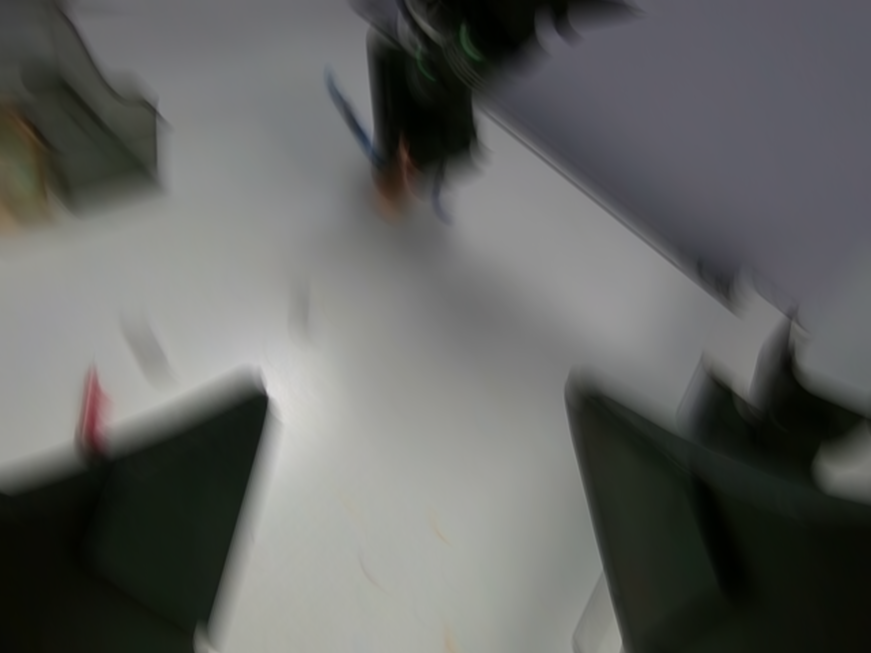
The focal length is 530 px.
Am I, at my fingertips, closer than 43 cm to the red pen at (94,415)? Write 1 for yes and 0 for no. 1
